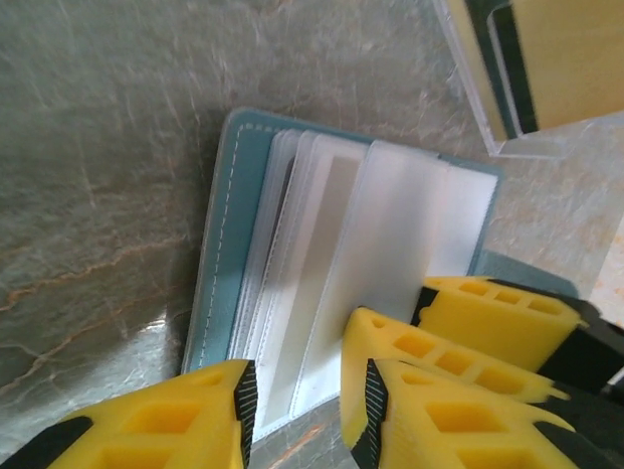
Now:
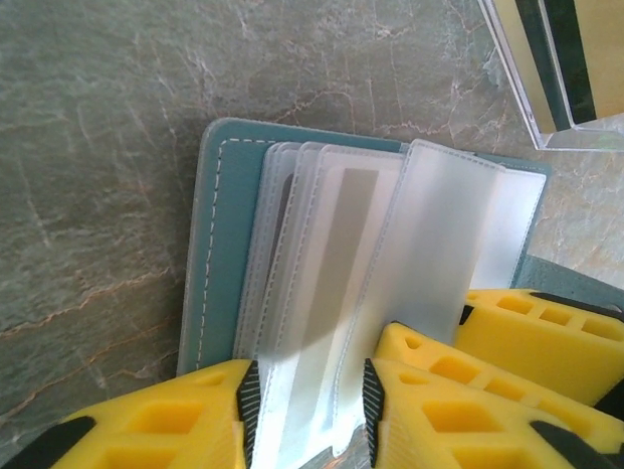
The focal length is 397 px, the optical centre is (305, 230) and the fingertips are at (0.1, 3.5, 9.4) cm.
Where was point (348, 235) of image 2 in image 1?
[335, 212]
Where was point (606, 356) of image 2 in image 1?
[547, 328]
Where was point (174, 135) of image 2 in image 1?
[198, 121]
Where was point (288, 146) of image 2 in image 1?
[292, 134]
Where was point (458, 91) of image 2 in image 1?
[426, 100]
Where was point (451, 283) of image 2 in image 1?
[411, 266]
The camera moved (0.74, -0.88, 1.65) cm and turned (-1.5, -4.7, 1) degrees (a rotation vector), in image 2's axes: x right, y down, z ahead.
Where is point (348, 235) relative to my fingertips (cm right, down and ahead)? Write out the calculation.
In image 1: (335, 212)
Lens distortion: small
Without the rotation = (335, 212) rotated by (1.5, 4.7, -1) degrees = (368, 201)
Parallax in y = 201 − 235 = -34 px
Pixels from centre = 201 − 230 = -29 px
Depth = (focal length × move down − pixels from centre × move ahead) / parallax = (397 × (-0.88) − (-29) × 1.65) / (-34) = (-349.36 − (-47.85)) / (-34) = -301.51 / (-34) = 8.9 cm
Right of the camera = (x − centre x) × depth / focal length = (348 − 305) × 8.9 / 397 = 1.0 cm
Down from the camera = (y − centre y) × depth / focal length = (235 − 230) × 8.9 / 397 = 0.1 cm
Offset = (right, down, depth) − fingertips = (1.0, 0.1, 8.9) − (0.1, 3.5, 9.4) = (0.9, -3.4, -0.5) cm
Between the fingers? no
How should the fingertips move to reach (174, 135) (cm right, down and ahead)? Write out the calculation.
In image 1: (198, 121)
Lens distortion: small
Without the rotation = (198, 121) rotated by (1.5, 4.7, -1) degrees = (230, 113)
Parallax in x = 230 − 174 = 56 px
Pixels from centre = 230 − 305 = -75 px
Depth = (focal length × move right − pixels from centre × move ahead) / parallax = (397 × 0.74 − (-75) × 1.65) / 56 = (293.78 − (-123.75)) / 56 = 417.53 / 56 = 7.5 cm
Right of the camera = (x − centre x) × depth / focal length = (174 − 305) × 7.5 / 397 = -2.5 cm
Down from the camera = (y − centre y) × depth / focal length = (135 − 230) × 7.5 / 397 = -1.8 cm
Offset = (right, down, depth) − fingertips = (-2.5, -1.8, 7.5) − (0.1, 3.5, 9.4) = (-2.6, -5.3, -1.9) cm
Between the fingers? no
